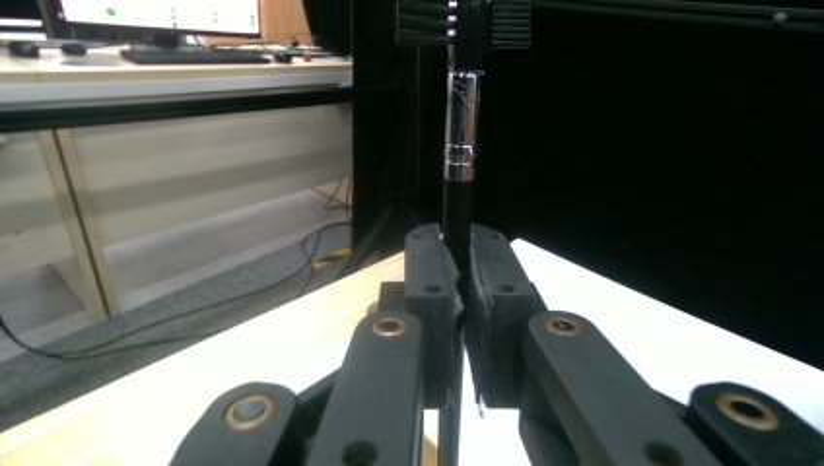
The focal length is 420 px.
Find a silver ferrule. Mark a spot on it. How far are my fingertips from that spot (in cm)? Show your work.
Where the fingertips would meet: pixel (448, 261), depth ≈ 11.4 cm
Silver ferrule: pixel (465, 80), depth ≈ 8.7 cm
Ahead = object depth - fingertip depth = 8.7 - 11.4 = -2.7 cm
Right of the fingertips ≈ 0.1 cm
Down from the fingertips ≈ -3.9 cm
Straight-line distance = sqrt(ahead^2 + right^2 + down^2) = sqrt((-2.7)^2 + 0.1^2 + (-3.9)^2) = 4.7 cm
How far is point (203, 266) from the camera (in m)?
1.534
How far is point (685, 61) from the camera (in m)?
0.879
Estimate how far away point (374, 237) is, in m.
1.533
